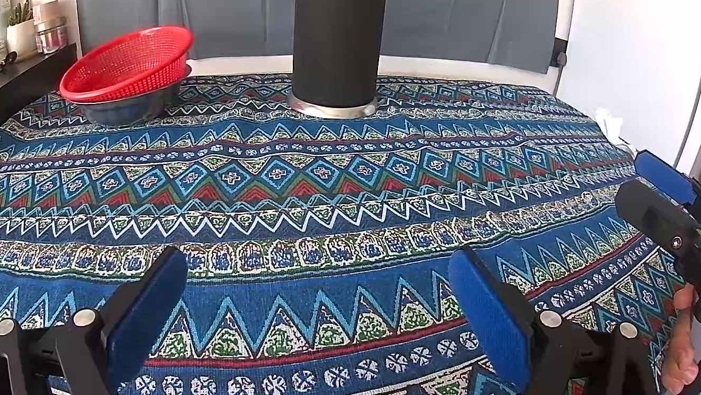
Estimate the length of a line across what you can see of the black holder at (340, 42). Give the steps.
Real span: about 10.2 cm
Edges: (293, 37), (380, 45)
Apparent span = sqrt((380 - 293)^2 + (45 - 37)^2) = 87 px
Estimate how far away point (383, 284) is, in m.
0.175
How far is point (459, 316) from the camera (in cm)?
15.3
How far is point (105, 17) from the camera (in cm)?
49.4
